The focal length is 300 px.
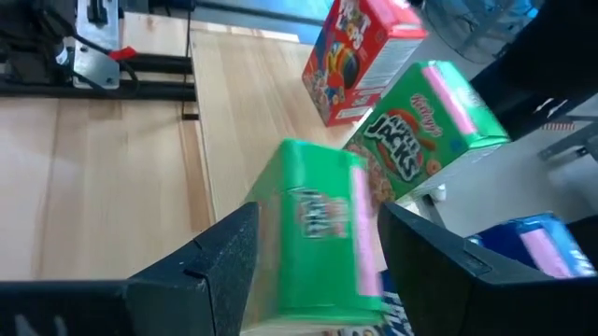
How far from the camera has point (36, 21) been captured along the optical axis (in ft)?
0.978

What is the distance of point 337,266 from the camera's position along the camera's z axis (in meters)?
0.106

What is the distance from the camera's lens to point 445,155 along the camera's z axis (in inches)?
7.66

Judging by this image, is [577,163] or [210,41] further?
[577,163]

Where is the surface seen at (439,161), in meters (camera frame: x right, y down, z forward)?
(0.094, -0.003, 0.199)

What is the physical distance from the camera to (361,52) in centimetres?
24.5

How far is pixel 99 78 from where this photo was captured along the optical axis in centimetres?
39.1

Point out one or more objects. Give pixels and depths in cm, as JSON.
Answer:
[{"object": "green cereal box", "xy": [321, 232], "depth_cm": 10.9}]

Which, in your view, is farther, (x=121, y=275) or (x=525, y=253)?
(x=121, y=275)

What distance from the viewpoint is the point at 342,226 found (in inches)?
4.48

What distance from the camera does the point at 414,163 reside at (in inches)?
8.58

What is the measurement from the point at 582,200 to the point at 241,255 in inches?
120.78

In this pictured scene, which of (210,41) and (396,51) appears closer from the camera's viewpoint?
(396,51)

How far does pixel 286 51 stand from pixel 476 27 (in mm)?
3235

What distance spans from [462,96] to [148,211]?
337 millimetres

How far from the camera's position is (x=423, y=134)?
0.208 m

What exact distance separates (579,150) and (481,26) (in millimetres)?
1384

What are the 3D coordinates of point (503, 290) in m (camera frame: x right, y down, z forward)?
(0.036, 0.022, 0.052)
